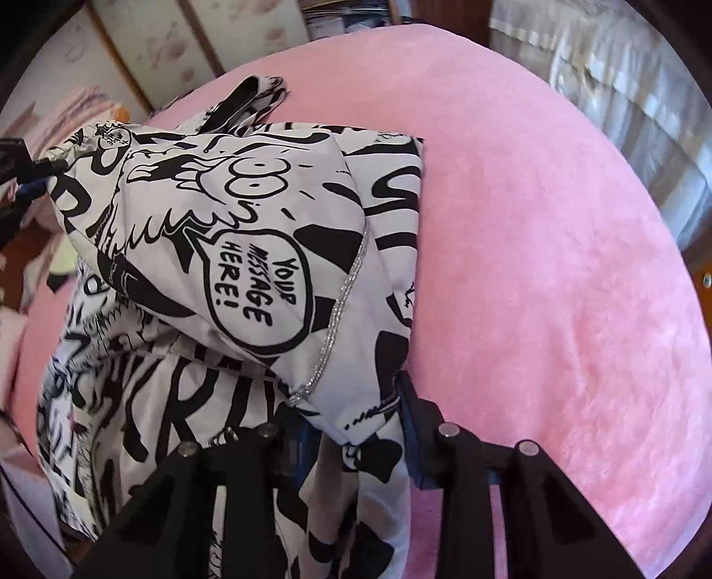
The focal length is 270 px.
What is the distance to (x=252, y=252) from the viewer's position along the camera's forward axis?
0.338 ft

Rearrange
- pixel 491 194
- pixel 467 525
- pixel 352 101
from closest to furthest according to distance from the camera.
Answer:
pixel 467 525
pixel 491 194
pixel 352 101

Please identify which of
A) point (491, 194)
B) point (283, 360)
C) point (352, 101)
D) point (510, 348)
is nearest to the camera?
point (283, 360)

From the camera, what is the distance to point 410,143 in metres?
0.209

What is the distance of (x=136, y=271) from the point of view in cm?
9.3

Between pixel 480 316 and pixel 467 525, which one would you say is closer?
pixel 467 525

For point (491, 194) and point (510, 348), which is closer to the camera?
point (510, 348)

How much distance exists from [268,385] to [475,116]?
334mm

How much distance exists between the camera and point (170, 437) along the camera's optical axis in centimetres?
14.9

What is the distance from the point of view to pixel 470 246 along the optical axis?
167 mm

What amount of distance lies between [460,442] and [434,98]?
37.0 cm

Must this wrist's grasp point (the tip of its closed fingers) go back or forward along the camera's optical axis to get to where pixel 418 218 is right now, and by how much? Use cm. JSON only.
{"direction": "forward", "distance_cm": 4.9}

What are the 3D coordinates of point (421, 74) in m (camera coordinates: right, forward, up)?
(0.106, 0.317, 0.375)

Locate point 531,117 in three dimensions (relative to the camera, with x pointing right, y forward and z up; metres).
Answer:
(0.210, 0.217, 0.224)

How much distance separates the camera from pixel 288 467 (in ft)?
0.203

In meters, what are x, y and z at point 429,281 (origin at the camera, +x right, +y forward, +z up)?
(0.046, 0.166, 0.015)

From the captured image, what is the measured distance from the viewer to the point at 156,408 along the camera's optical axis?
154 mm

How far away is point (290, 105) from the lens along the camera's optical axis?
35.0cm

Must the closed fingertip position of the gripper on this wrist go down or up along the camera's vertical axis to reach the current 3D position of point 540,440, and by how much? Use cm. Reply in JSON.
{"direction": "down", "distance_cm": 3.8}

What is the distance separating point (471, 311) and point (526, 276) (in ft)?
0.153

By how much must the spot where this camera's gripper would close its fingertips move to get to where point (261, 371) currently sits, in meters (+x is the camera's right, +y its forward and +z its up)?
(-0.064, 0.042, -0.008)

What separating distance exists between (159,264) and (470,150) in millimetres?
251

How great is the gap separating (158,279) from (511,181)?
245mm

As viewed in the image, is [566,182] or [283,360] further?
[566,182]

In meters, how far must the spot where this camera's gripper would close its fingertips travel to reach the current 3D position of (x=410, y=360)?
0.039

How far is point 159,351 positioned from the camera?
175 millimetres

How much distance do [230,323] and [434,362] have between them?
0.110 meters
